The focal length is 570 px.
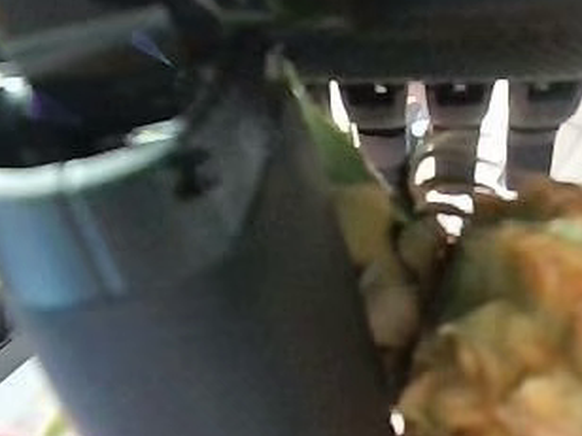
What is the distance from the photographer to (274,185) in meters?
0.062

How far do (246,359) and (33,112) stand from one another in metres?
0.033

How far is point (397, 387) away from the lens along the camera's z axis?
0.087 meters

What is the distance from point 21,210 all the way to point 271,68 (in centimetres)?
2.6

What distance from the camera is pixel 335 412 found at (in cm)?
7.5

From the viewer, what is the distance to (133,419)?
6.5 centimetres

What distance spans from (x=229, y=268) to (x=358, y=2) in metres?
0.030

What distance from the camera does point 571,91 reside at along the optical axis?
10.0cm

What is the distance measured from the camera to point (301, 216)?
66 millimetres

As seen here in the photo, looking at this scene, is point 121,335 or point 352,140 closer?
point 121,335

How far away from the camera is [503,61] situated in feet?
0.217

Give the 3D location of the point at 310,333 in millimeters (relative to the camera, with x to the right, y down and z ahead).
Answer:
(2, 14, 70)

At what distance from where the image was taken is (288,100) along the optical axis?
6.2cm

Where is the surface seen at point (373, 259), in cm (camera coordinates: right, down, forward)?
(1.3, 0.7, 9.2)

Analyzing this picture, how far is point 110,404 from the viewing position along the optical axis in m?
0.064

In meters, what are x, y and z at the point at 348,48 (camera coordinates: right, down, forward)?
(0.006, -0.019, 0.065)

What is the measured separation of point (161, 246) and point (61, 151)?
1.6 cm

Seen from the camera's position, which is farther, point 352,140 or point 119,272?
point 352,140

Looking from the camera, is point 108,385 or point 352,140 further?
point 352,140

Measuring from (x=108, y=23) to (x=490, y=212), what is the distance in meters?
0.070

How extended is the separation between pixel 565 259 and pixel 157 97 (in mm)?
61
